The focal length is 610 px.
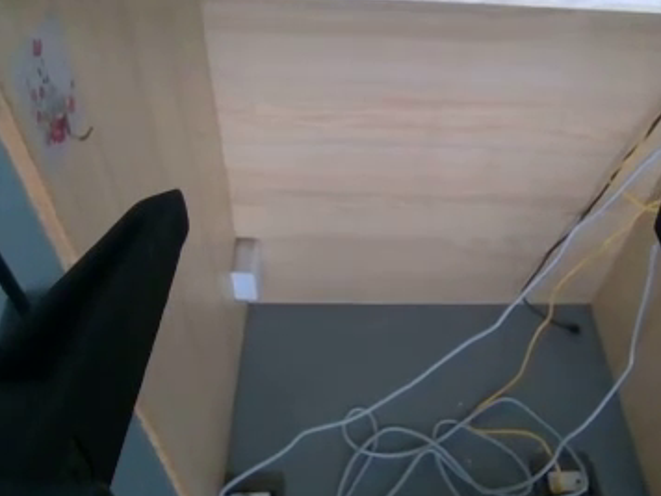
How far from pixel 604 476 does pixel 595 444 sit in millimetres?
55

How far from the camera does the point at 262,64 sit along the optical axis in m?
0.848

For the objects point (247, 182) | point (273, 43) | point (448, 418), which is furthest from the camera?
point (448, 418)

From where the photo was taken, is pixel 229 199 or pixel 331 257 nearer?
pixel 229 199

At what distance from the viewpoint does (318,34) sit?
814mm

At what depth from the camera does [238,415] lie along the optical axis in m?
1.125

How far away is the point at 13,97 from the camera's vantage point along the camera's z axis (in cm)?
35.1

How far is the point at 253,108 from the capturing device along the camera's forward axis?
902 mm

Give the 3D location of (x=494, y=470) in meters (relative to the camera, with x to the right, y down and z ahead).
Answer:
(0.288, 0.387, 1.068)

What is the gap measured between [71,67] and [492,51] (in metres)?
0.582

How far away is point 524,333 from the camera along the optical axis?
3.993 feet

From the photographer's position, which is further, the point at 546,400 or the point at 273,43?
the point at 546,400

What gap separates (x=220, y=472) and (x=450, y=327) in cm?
50.3

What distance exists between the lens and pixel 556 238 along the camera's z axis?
111.0 centimetres

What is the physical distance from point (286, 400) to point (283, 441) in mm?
73

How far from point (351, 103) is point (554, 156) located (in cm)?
33.8

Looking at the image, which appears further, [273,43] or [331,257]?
[331,257]

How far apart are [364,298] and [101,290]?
3.781 feet

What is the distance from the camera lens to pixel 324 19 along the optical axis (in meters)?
0.798

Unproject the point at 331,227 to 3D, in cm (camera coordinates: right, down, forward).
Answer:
(0.6, -3.4, 109.1)

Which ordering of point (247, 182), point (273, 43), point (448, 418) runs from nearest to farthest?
point (273, 43) < point (247, 182) < point (448, 418)

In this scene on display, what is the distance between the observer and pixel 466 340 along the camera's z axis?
3.954 feet

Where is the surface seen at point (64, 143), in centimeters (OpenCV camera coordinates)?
(-16.8, -6.6, 41.3)
